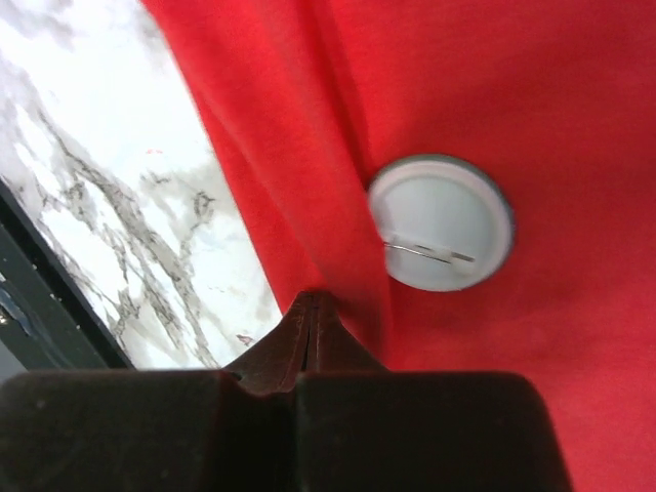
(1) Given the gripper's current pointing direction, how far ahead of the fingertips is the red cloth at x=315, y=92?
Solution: 0.013m
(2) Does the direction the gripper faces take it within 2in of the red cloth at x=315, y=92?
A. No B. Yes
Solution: A
